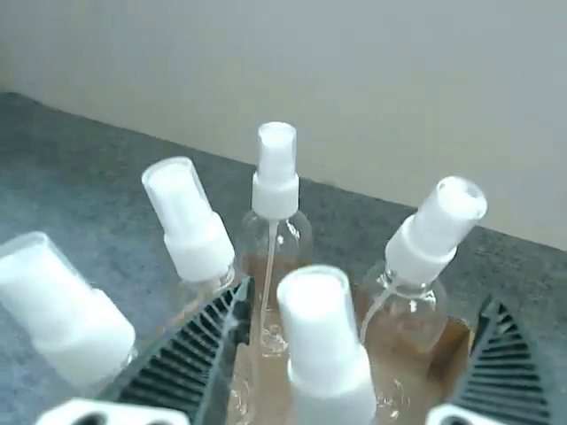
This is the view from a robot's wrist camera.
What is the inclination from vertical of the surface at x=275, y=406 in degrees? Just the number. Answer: 89
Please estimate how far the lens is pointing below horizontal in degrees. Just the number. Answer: 36
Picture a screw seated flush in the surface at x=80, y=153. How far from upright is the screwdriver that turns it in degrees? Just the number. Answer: 0
